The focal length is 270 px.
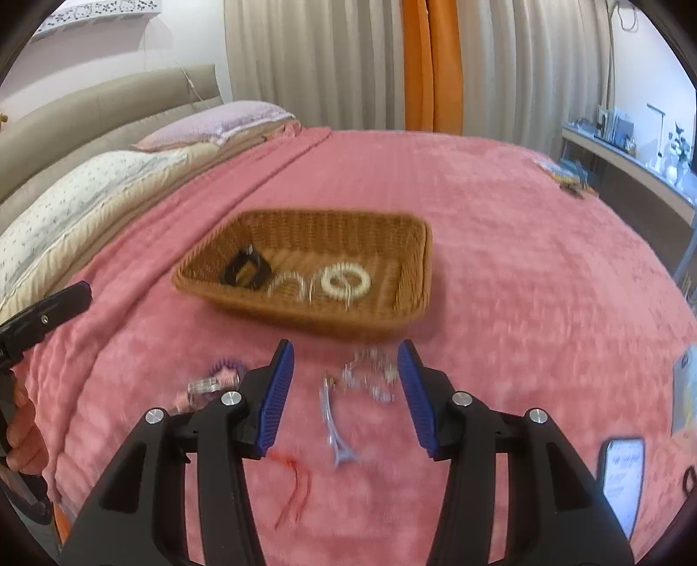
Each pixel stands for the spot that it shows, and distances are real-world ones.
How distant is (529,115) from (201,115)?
205.2cm

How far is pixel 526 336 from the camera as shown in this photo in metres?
0.241

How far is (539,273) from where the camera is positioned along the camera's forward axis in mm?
314

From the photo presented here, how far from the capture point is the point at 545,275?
12.21 inches

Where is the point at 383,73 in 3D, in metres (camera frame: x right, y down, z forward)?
(0.246, -1.444, 1.420)

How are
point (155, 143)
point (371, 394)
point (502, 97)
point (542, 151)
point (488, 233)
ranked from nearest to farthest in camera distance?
point (371, 394) → point (488, 233) → point (155, 143) → point (502, 97) → point (542, 151)

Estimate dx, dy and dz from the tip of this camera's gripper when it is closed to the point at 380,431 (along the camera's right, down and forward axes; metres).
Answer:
(0.025, 0.081, 0.061)

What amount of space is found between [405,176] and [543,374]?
0.553m

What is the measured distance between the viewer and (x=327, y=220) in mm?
364

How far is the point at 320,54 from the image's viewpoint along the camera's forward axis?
139.2 cm

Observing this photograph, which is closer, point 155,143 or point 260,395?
point 260,395

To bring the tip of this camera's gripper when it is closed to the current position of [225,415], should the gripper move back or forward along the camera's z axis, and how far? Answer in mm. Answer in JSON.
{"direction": "back", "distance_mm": 62}

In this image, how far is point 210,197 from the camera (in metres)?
0.585

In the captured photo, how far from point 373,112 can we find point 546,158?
1.219 meters

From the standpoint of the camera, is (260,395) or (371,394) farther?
(371,394)

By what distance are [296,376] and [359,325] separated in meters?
0.083

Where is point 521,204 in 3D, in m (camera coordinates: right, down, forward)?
(0.388, -0.176, 0.490)

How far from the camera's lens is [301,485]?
0.157 metres

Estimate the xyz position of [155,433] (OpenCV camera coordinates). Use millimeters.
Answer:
(-56, 44, 54)

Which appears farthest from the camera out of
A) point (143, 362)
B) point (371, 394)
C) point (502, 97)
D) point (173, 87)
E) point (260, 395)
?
point (502, 97)

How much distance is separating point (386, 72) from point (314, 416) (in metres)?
1.995

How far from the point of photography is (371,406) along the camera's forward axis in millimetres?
208

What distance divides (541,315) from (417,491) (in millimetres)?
240

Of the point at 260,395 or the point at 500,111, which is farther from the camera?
the point at 500,111

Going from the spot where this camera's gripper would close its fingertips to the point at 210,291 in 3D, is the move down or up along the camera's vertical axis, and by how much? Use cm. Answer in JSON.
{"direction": "up", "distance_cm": 2.9}

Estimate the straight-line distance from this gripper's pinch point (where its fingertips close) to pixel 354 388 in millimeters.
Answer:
109

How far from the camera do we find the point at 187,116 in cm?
109.1
